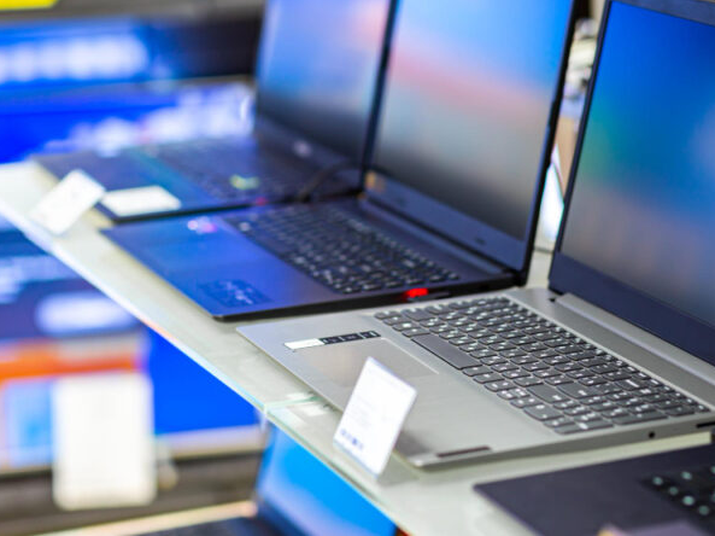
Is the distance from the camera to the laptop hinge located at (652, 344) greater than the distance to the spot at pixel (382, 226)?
no

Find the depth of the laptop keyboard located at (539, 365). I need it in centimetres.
129 cm or so.

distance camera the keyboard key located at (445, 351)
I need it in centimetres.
Around 132 cm.

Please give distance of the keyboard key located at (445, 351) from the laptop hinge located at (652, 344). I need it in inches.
About 5 in.

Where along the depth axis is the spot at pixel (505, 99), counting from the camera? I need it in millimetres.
About 1493 mm.

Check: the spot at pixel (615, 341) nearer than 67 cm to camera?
no

